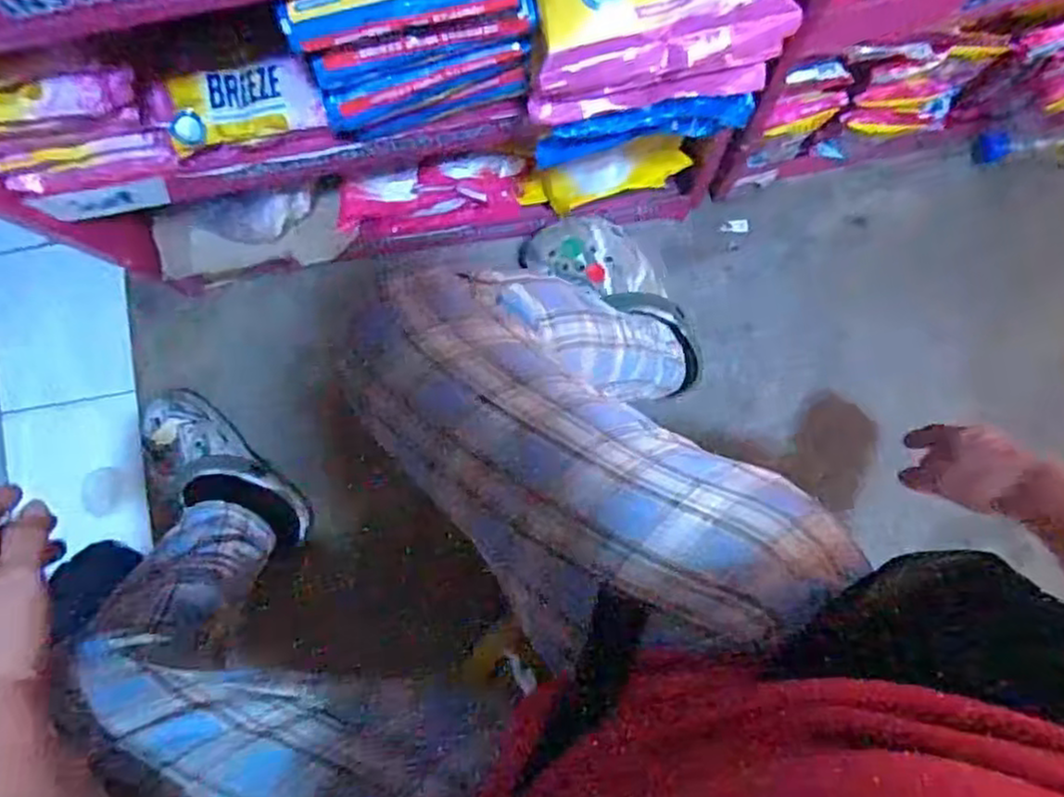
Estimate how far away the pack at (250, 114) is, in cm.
55.9
